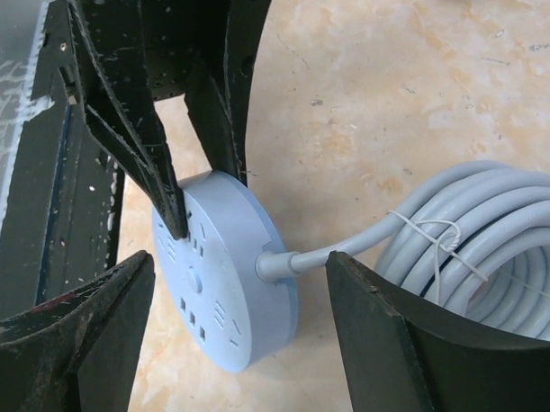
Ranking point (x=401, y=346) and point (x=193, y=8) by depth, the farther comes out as point (x=193, y=8).
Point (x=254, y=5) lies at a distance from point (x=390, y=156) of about 15 cm.
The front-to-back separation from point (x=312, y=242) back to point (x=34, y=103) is 12 cm.
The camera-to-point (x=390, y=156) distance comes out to 26 cm.
